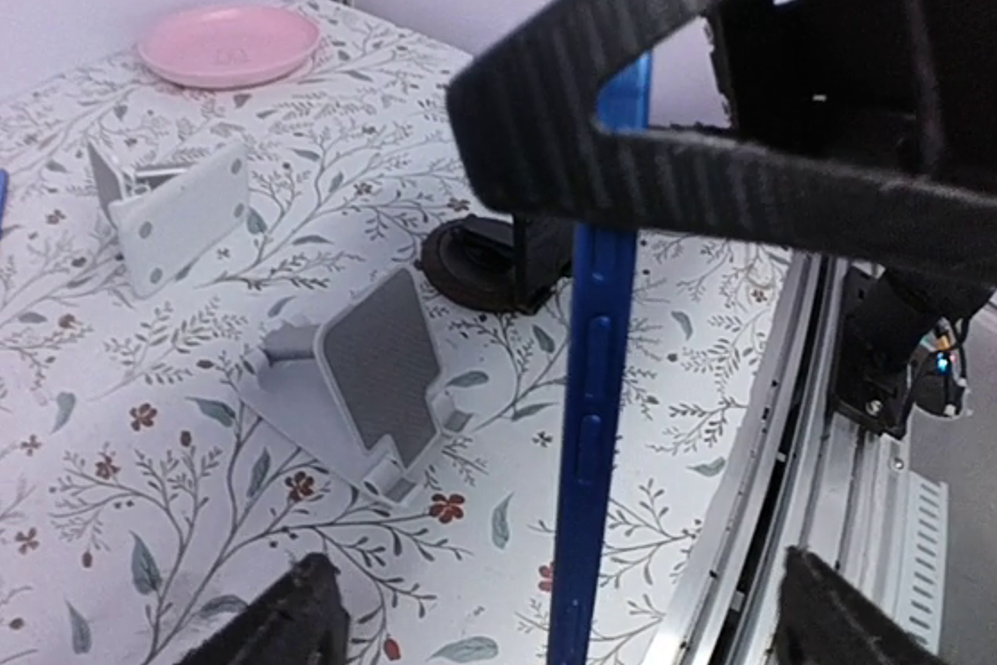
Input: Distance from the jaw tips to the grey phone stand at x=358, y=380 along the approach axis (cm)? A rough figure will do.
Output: 14 centimeters
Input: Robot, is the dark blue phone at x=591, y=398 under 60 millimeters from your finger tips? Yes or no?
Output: yes
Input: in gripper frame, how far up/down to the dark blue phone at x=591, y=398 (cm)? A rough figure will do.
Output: up: 4 centimeters
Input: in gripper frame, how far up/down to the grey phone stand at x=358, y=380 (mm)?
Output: down: 54 millimeters
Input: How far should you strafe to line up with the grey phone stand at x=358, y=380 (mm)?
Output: left: 83 millimeters
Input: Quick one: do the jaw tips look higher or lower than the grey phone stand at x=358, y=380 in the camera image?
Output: lower
